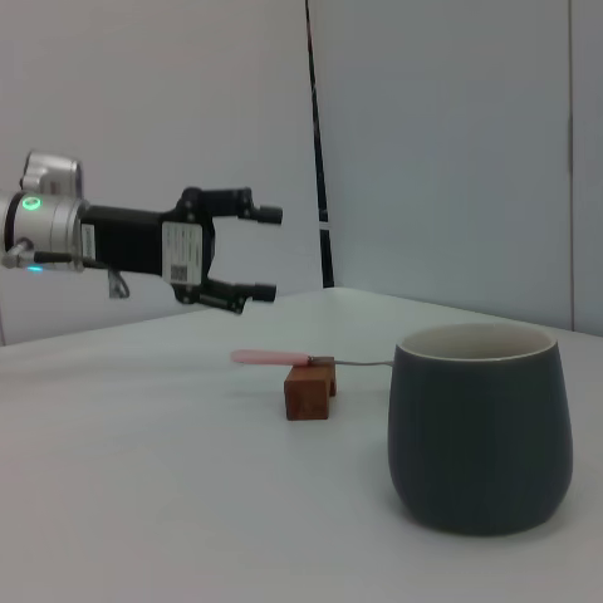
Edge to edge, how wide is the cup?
9.3 centimetres
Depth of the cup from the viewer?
That's 36.5 centimetres.
